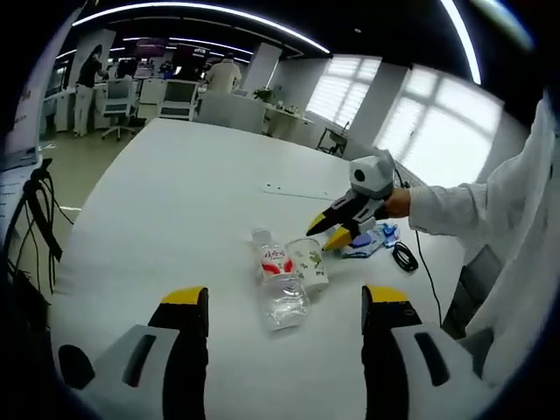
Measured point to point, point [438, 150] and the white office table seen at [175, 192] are 279.7 cm apart.
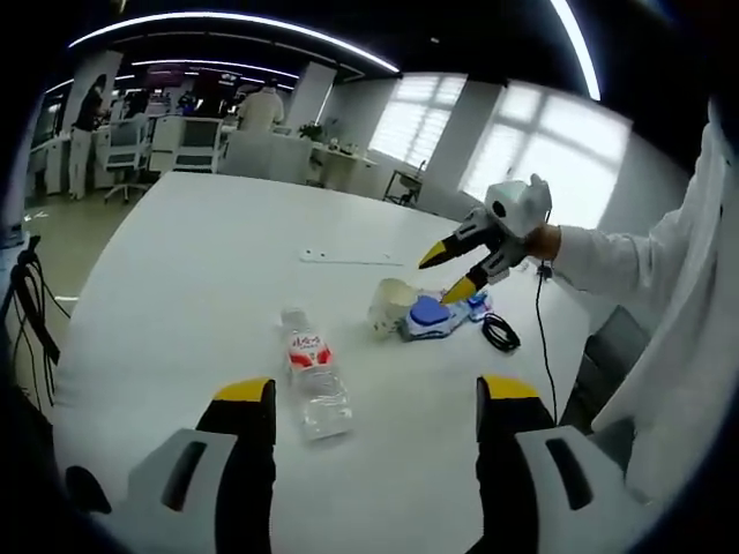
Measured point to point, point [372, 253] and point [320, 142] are 327.7 cm apart.
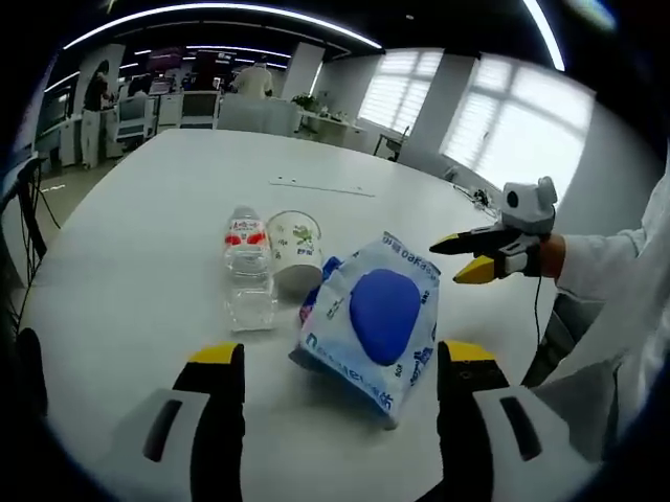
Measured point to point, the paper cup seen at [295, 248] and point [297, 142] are 83.1 cm apart.
